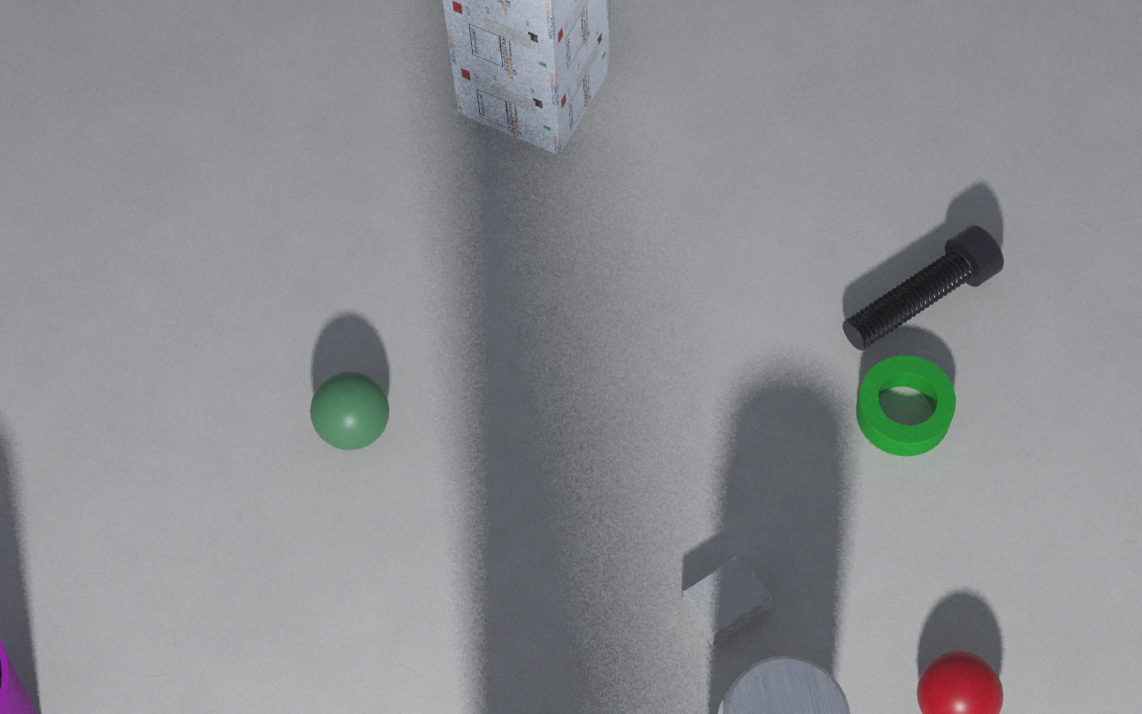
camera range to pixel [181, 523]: 105.8 cm
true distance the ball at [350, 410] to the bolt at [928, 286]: 32.6 cm
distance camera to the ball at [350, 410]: 104.0 cm
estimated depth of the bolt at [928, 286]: 108.4 cm
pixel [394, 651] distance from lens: 102.3 cm
